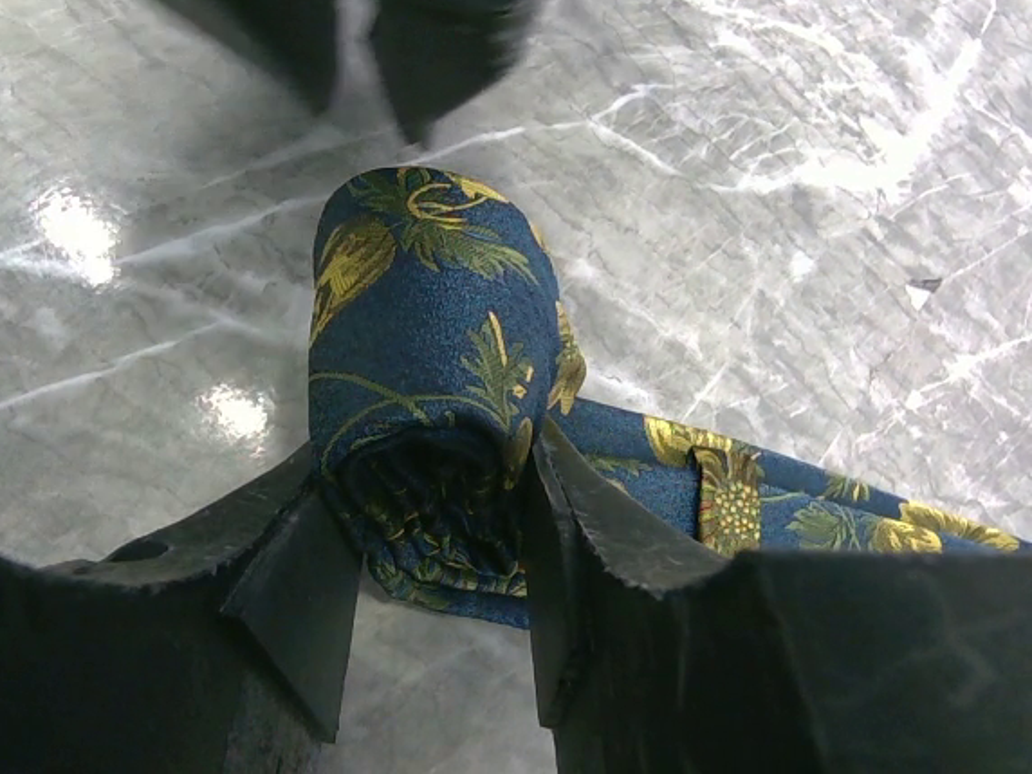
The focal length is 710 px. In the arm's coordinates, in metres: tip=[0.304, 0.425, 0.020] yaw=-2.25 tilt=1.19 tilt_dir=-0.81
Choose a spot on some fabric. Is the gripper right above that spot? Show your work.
Fabric: pixel (444, 350)
Where the gripper would land: (443, 425)
Gap right in the image ≈ -0.016 m
Gap up in the image ≈ 0.000 m
Image right, in the arm's axes = (cos(yaw), sin(yaw)) = (cos(-2.25), sin(-2.25)) = (-0.628, -0.778)
Image up, in the arm's axes = (-sin(yaw), cos(yaw)) = (0.778, -0.628)
Move = gap right · image right + gap up · image up = -0.016 · (-0.628, -0.778) + 0.000 · (0.778, -0.628) = (0.010, 0.012) m
Goal = tip + move = (0.304, 0.425) + (0.010, 0.012) = (0.314, 0.437) m
Length of the move = √(0.010² + 0.012²) = 0.016 m
Lined up (within 0.02 m)? 0.016 < 0.02, so yes
